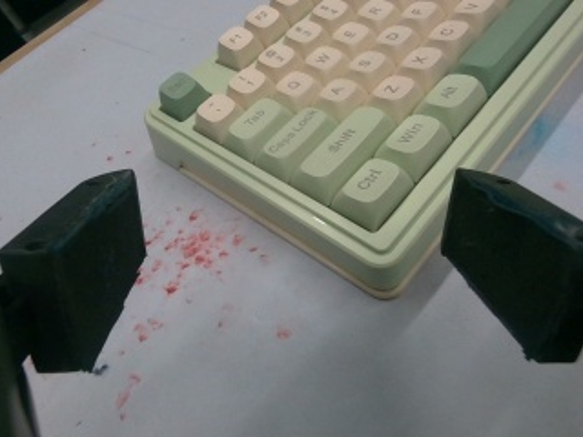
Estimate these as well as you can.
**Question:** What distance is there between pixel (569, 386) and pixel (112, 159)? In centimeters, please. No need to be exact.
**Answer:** ~23 cm.

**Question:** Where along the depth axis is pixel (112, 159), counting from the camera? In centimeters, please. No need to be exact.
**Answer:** ~22 cm.

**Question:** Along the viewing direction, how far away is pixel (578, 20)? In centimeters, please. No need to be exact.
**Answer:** ~16 cm.

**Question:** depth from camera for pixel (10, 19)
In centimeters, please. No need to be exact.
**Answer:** ~129 cm.

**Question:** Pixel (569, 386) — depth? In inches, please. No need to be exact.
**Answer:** ~4 in.

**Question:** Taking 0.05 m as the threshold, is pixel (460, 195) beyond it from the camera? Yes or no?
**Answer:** Yes.

